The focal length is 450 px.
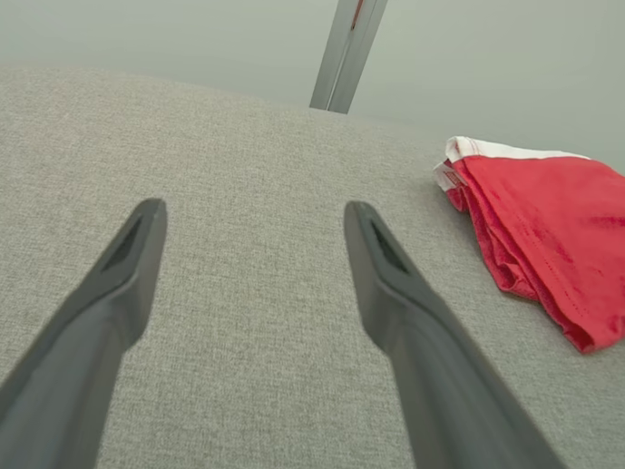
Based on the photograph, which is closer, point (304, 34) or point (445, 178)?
point (445, 178)

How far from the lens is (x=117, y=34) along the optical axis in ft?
2.212

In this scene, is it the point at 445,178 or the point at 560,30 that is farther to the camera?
the point at 560,30

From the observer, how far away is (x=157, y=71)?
71.7 cm

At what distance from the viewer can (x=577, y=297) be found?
287mm

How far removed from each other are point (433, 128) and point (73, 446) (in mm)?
843

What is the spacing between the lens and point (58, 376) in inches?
2.42

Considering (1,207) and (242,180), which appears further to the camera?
(242,180)

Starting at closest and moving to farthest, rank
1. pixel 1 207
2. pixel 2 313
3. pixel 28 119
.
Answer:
pixel 2 313
pixel 1 207
pixel 28 119

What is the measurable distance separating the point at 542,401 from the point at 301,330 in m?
0.124

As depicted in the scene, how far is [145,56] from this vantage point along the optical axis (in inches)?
27.58

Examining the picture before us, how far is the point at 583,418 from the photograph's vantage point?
9.61 inches

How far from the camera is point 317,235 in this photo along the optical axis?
287 mm

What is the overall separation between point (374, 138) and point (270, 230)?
20.2cm

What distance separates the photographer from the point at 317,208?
1.019 ft

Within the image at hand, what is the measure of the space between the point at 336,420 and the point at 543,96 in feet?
2.594

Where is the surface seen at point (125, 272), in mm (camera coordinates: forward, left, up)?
(78, 34, -7)

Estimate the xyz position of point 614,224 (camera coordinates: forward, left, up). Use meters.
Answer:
(0.318, -0.196, 0.008)

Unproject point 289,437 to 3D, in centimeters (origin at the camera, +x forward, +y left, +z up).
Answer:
(19.3, 1.0, -8.5)

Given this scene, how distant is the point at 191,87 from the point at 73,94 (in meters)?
0.123

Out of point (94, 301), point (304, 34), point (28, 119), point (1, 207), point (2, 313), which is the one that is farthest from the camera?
point (304, 34)

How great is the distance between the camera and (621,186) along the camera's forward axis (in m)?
0.346

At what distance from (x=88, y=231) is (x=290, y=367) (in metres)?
0.134
